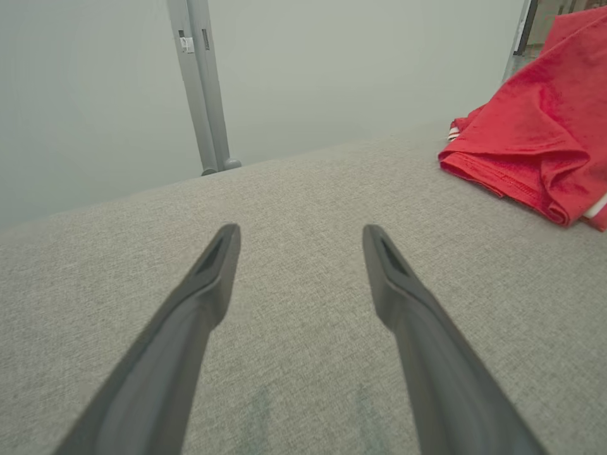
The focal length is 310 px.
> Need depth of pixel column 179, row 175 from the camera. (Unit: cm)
65.7 centimeters
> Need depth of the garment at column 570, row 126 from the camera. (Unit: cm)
28.8 centimeters
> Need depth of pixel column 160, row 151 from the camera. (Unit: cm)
61.3 centimeters
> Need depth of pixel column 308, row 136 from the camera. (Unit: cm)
79.2 centimeters
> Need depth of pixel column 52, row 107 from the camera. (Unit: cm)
48.4 centimeters
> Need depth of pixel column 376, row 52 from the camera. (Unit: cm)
76.4 centimeters
